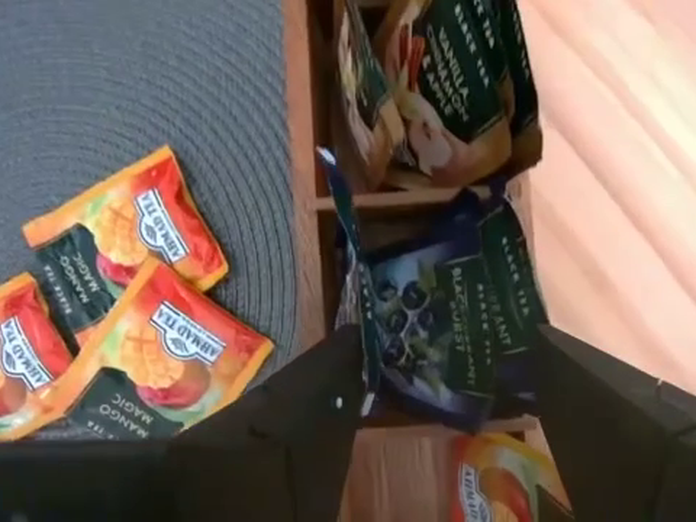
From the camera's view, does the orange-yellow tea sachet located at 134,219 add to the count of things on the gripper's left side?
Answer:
yes
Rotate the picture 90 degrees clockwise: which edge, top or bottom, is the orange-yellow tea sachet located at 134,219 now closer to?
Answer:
top
